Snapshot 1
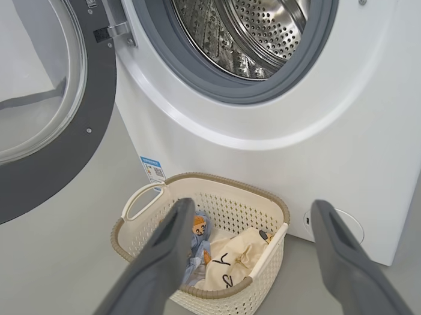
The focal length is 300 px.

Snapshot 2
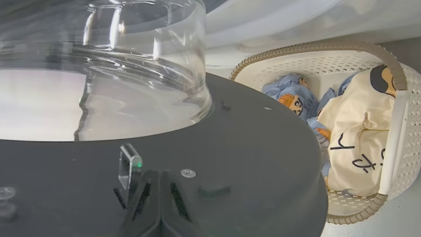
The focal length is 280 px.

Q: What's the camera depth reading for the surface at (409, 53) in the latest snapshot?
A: 0.446 meters.
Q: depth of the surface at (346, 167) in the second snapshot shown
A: 0.444 meters.
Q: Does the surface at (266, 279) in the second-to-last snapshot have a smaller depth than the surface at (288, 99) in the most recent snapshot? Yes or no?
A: Yes.
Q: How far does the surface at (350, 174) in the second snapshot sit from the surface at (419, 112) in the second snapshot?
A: 0.117 meters.
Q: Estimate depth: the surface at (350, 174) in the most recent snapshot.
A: 0.441 meters.
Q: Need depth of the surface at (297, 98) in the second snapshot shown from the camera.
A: 0.528 meters.
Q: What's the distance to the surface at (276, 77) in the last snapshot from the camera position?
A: 0.523 meters.
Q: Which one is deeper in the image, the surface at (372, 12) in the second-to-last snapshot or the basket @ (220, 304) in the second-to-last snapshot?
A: The basket @ (220, 304) in the second-to-last snapshot.
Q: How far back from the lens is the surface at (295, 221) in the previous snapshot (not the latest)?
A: 0.526 meters.
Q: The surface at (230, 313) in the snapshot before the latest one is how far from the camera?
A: 0.407 meters.
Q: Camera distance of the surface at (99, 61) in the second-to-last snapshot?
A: 0.493 meters.
